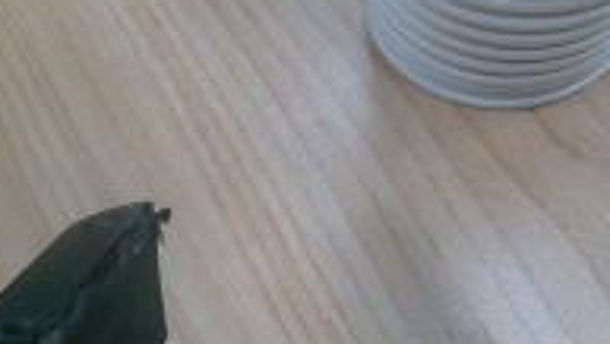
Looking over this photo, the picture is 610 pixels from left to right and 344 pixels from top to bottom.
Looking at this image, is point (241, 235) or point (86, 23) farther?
point (86, 23)

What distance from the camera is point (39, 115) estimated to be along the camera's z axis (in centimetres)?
18.8

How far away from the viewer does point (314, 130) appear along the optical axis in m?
0.18

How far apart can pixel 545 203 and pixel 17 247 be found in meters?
0.13

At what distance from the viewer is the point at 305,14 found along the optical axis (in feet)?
0.63

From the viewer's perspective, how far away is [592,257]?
0.506 feet

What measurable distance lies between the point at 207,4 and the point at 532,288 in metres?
0.12

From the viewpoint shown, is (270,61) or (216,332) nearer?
(216,332)

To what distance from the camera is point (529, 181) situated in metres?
0.16

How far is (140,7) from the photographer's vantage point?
0.20 m

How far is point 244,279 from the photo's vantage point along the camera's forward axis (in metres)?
0.16

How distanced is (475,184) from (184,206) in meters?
0.07

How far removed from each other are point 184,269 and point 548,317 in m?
0.09

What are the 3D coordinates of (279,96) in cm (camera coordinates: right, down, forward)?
(-0.6, -2.0, 18.2)

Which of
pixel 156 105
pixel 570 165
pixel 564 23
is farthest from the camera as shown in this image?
pixel 156 105

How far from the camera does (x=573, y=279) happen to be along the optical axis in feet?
0.50

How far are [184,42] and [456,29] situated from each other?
78mm

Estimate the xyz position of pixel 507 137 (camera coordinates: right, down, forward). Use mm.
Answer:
(51, -9, 170)

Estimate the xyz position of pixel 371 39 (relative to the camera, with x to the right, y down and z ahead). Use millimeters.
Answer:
(18, -36, 187)

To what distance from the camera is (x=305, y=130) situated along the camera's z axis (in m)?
0.18

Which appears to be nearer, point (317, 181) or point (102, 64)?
point (317, 181)

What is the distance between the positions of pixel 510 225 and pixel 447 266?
1.8 cm

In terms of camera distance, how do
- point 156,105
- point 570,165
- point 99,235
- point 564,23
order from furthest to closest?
point 156,105 > point 570,165 > point 564,23 > point 99,235
